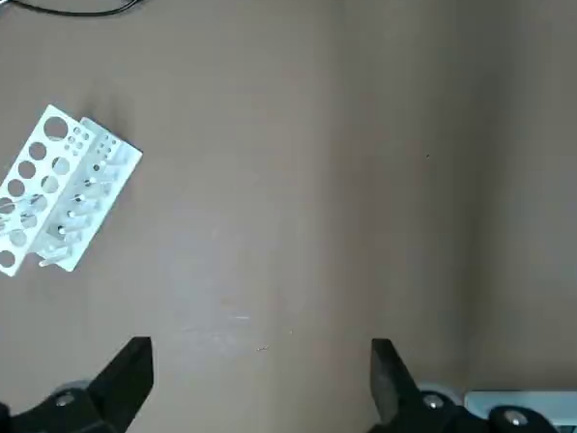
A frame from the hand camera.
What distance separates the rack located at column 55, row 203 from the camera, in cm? ~47.6 centimetres
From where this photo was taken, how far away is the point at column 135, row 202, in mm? ~569 millimetres
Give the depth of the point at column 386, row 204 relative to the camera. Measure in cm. ~57.5 centimetres
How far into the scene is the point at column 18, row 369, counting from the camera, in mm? ~591 millimetres
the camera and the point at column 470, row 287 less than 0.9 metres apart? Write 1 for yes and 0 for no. 1
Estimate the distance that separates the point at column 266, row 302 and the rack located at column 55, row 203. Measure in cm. ~32.4 centimetres
